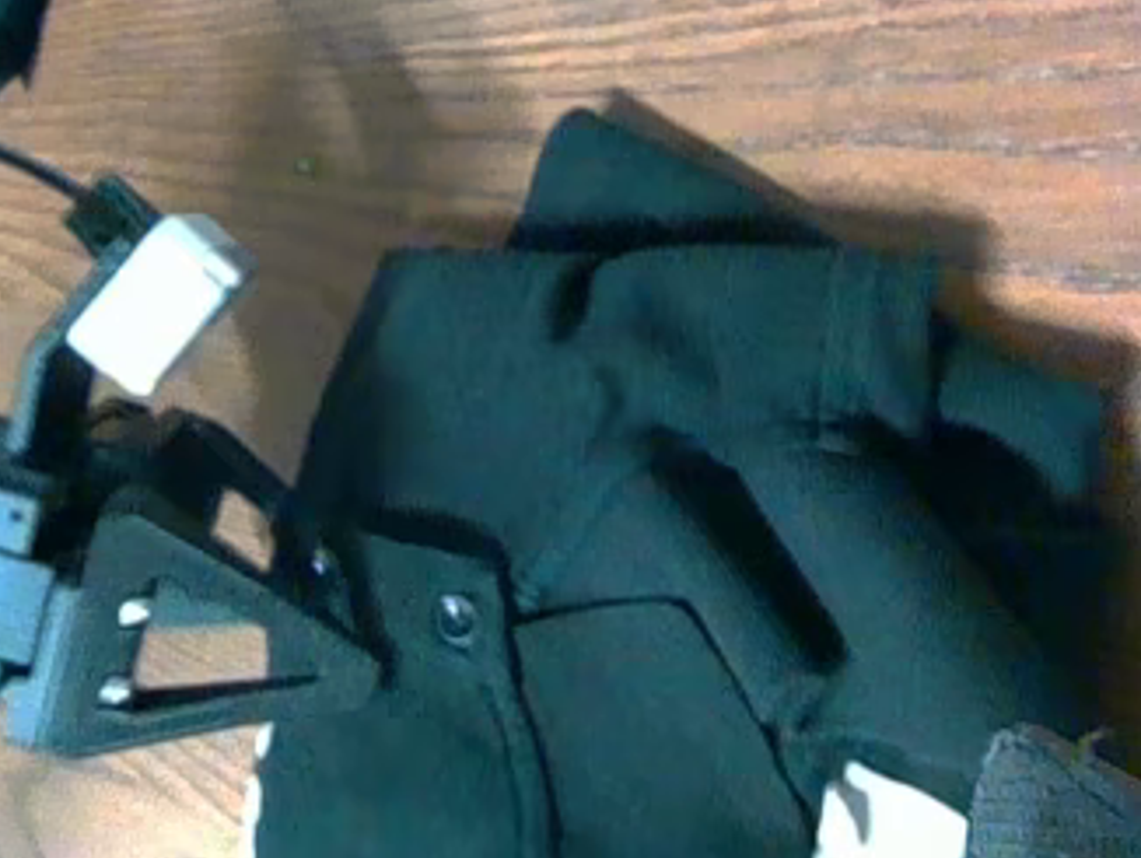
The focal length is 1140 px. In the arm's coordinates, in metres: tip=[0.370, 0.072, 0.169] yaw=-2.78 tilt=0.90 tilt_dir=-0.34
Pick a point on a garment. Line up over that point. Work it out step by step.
Garment: pixel (694, 495)
Going straight down, the gripper lands at: (979, 656)
Offset right in the image ~ -0.059 m
Offset up in the image ~ 0.029 m
Image right, in the arm's axes = (cos(yaw), sin(yaw)) = (cos(-2.78), sin(-2.78)) = (-0.935, -0.354)
Image up, in the arm's axes = (-sin(yaw), cos(yaw)) = (0.354, -0.935)
Move = offset right * image right + offset up * image up = -0.059 * (-0.935, -0.354) + 0.029 * (0.354, -0.935) = (0.065, -0.006) m
Goal = tip + move = (0.370, 0.072) + (0.065, -0.006) = (0.435, 0.066) m
Length of the move = sqrt(0.065**2 + (-0.006)**2) = 0.065 m
Lined up before moving (within 0.02 m)? 0.065 >= 0.02, so no
